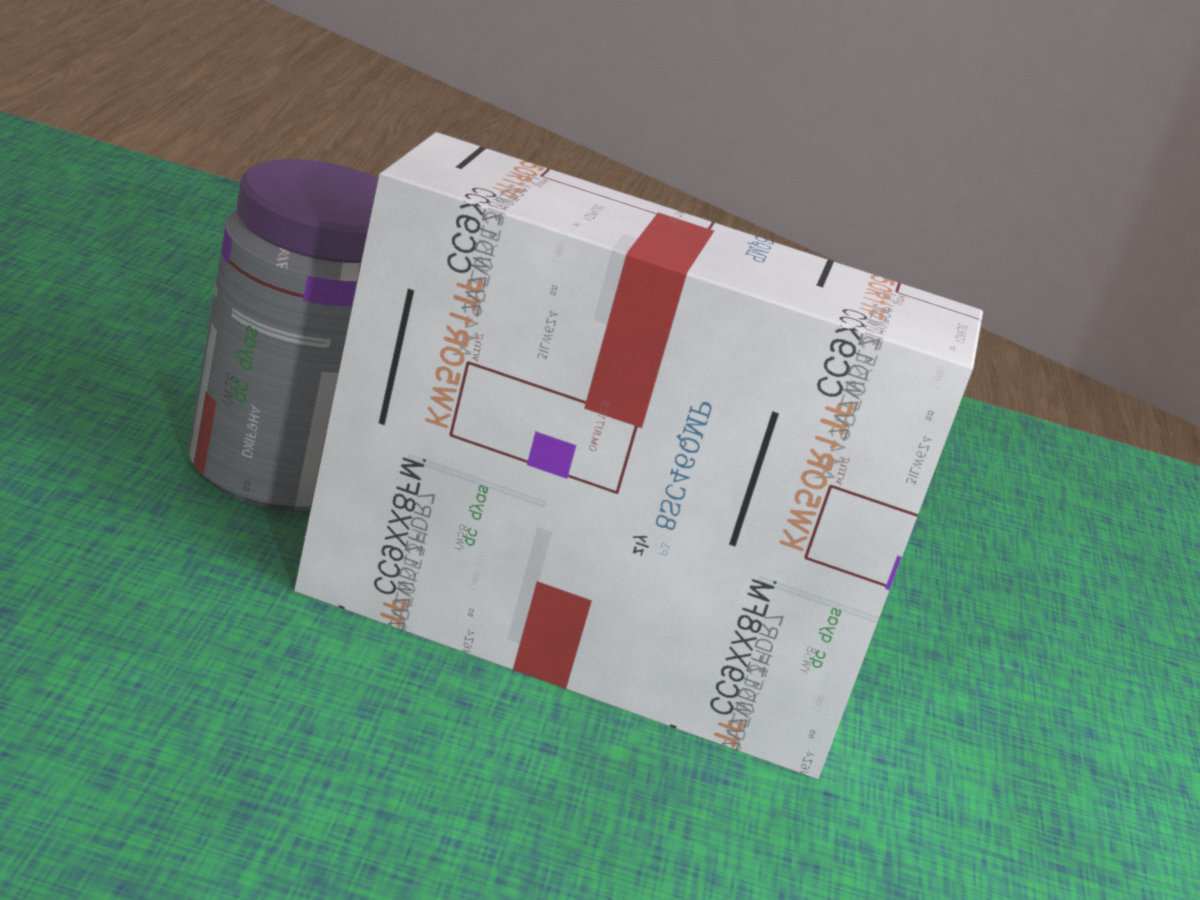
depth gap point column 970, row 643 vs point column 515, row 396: 14 centimetres
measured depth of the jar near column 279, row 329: 68 centimetres
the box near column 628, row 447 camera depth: 62 centimetres
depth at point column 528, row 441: 63 centimetres
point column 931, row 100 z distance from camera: 369 centimetres
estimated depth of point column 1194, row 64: 340 centimetres
